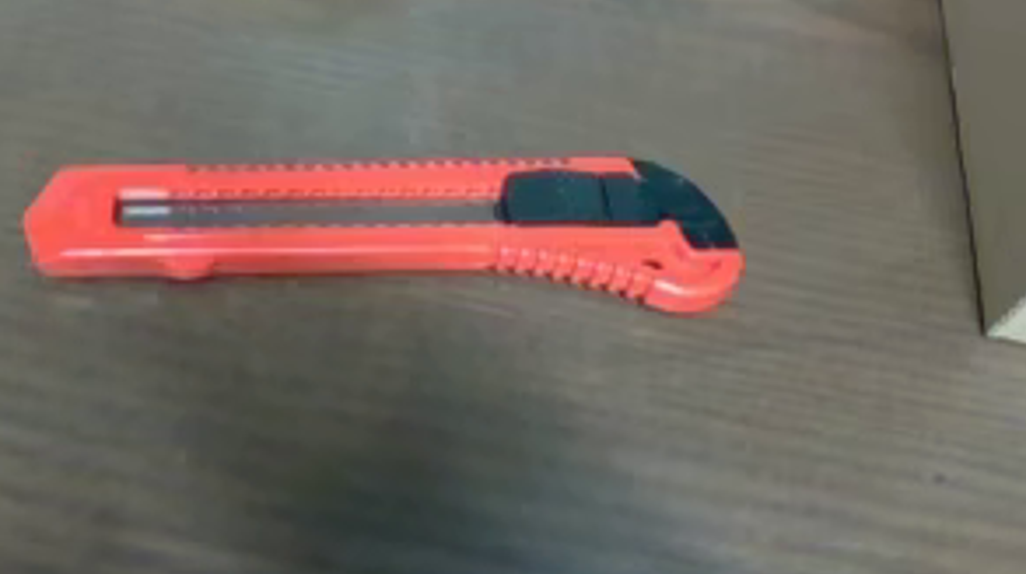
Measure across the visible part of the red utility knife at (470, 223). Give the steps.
Physical span ≈ 14.4 cm
Edge pixels: (37, 199), (733, 239)
Apparent span = √((733 - 37)² + (239 - 199)²) = 697 px
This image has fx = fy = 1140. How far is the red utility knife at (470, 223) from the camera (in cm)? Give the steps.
Depth = focal length · physical span / apparent span = 1140 · 14.4 / 697 = 23.6 cm
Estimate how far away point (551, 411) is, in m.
0.226
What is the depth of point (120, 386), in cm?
21.6
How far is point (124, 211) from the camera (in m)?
0.228
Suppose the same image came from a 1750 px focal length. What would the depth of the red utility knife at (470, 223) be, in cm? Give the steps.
Depth = focal length · physical span / apparent span = 1750 · 14.4 / 697 = 36.2 cm
